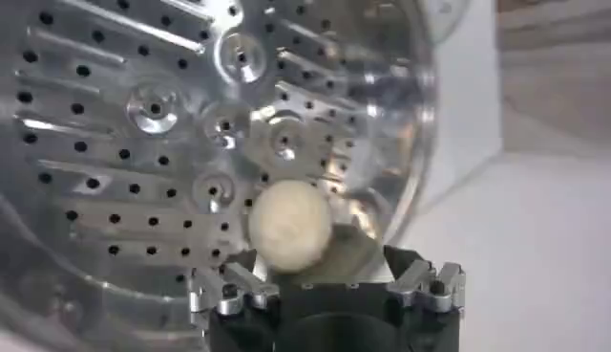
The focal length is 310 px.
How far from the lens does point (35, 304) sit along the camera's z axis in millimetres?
155

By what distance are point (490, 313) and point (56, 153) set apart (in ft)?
1.507

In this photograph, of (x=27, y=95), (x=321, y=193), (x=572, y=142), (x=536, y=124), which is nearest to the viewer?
(x=27, y=95)

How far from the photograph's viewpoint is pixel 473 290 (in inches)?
16.26

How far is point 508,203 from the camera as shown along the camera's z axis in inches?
21.46

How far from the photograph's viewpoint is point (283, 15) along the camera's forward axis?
0.245 metres

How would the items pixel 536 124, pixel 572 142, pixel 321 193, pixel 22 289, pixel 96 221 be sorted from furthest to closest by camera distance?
pixel 536 124 > pixel 572 142 > pixel 321 193 > pixel 96 221 > pixel 22 289

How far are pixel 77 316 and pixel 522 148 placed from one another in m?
0.806

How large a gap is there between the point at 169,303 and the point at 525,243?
48.1 centimetres

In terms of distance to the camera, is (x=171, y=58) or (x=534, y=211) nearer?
(x=171, y=58)

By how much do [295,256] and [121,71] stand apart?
0.574 feet

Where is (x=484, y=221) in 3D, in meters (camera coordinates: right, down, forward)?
(0.301, 0.069, 0.525)

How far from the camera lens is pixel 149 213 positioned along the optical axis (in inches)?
8.80

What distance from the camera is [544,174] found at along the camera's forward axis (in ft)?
1.908

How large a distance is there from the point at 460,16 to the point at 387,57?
0.392m

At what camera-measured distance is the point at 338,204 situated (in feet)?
0.969

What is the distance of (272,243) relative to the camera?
237mm

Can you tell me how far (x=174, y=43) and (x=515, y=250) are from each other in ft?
1.643

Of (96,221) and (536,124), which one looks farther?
(536,124)

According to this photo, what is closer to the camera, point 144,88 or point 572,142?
point 144,88

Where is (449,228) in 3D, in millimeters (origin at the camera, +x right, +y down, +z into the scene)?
(246, 82, 538)

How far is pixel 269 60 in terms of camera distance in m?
0.246

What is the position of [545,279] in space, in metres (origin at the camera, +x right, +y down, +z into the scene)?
(0.305, 0.127, 0.393)
